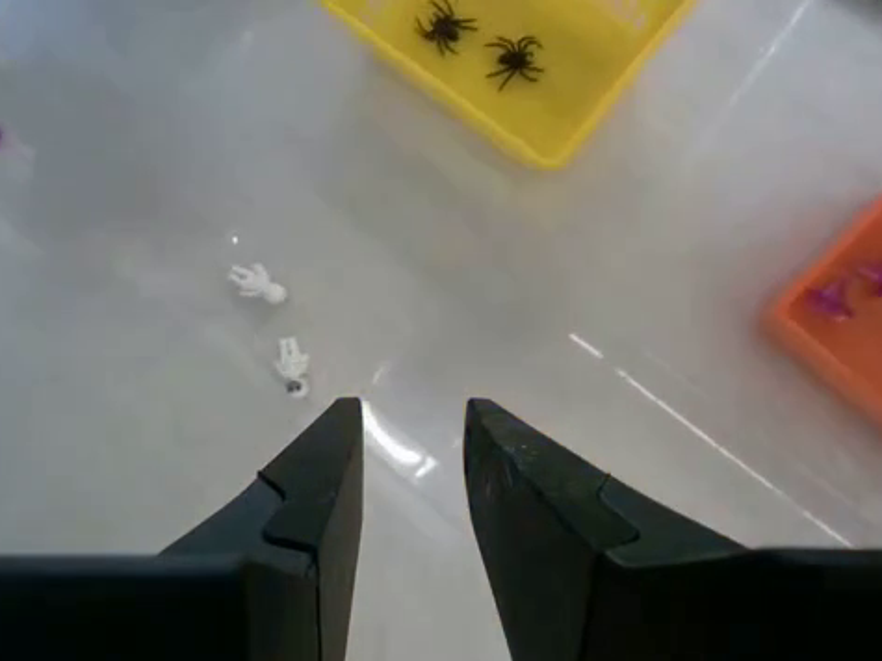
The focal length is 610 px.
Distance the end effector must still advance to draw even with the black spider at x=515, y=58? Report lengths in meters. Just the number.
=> 0.266
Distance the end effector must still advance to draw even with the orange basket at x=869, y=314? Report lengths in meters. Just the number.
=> 0.189
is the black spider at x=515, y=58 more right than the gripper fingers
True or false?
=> True.
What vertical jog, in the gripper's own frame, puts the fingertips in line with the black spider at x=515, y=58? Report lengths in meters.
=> 0.081 up
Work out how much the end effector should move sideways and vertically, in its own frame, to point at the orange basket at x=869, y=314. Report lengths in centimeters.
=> 24.1 right / 4.1 down
